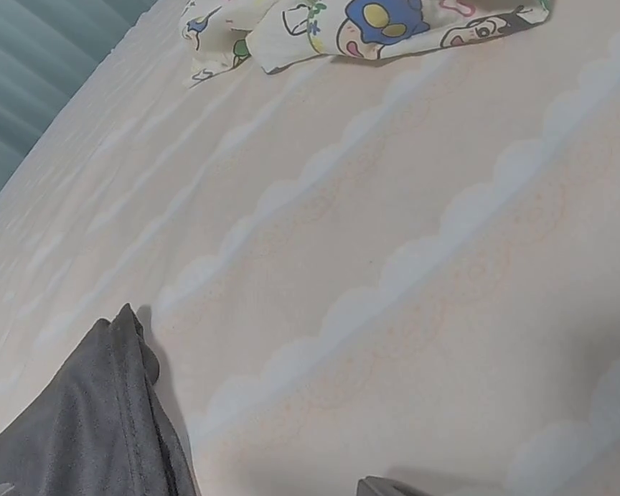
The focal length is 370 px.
the point at (95, 204) z-depth (inches)	13
distance between the point at (95, 204) and the point at (443, 218) (inches)	13
the point at (176, 431) depth estimate (inches)	6
front-most of the point at (443, 218), the point at (469, 8)	point at (443, 218)
the point at (370, 138) compared to the point at (209, 93), nearer	point at (370, 138)
